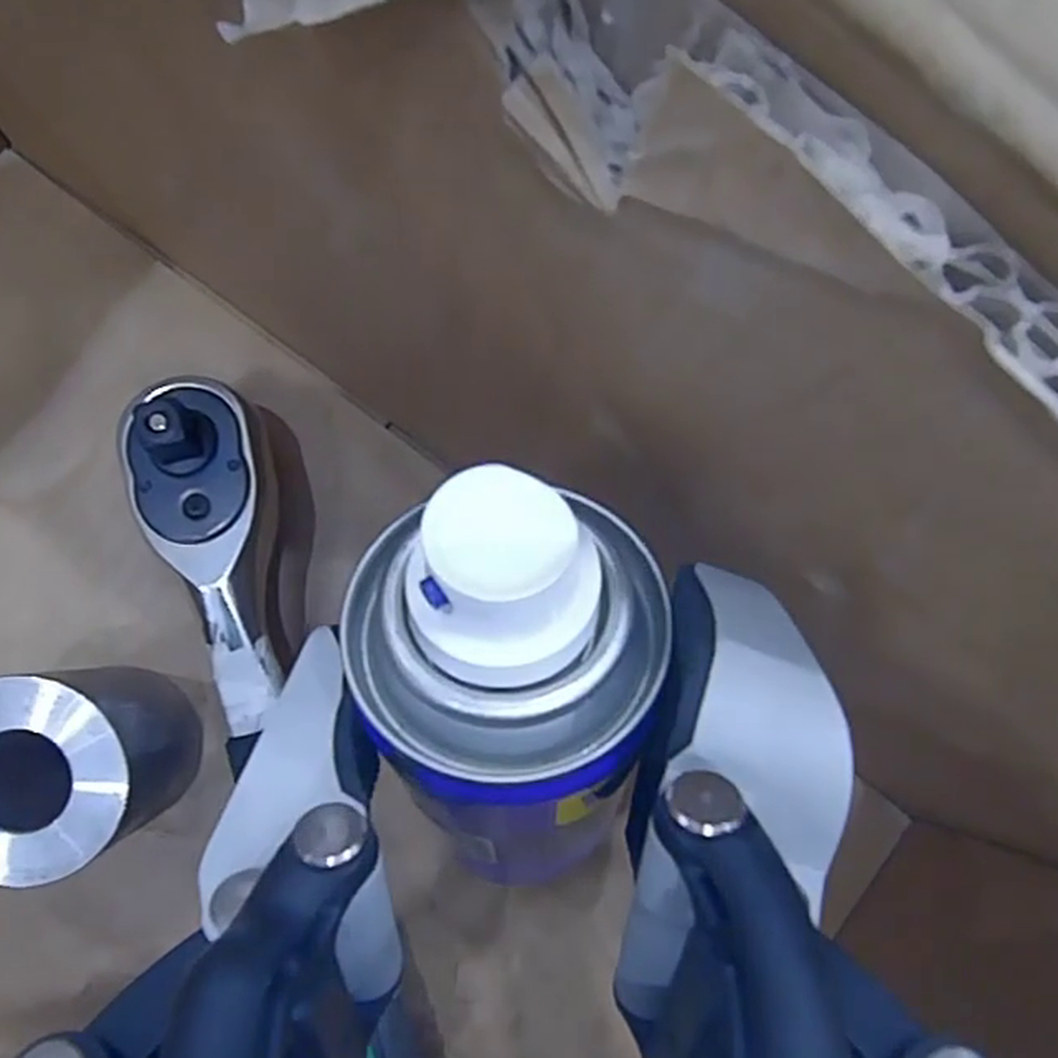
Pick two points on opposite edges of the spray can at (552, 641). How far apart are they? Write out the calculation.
Physical size ≈ 4.1 cm
Endpoints: (390, 763), (656, 564)
Size in the image = √((656 − 390)² + (763 − 564)²) = 332 px
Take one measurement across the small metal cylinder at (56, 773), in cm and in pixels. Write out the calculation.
Physical size ≈ 3.6 cm
Endpoints: (47, 674), (66, 874)
Size in the image = √((66 − 47)² + (874 − 674)²) = 201 px
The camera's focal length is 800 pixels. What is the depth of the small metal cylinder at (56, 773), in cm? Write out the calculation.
Depth = focal length × physical size ÷ size in the image = 800 × 3.6 ÷ 201 = 14.3 cm
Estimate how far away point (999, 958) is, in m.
0.169
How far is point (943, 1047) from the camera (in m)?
0.066
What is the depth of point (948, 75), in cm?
4.6
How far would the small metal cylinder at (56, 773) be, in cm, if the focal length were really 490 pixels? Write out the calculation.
Depth = focal length × physical size ÷ size in the image = 490 × 3.6 ÷ 201 = 8.8 cm
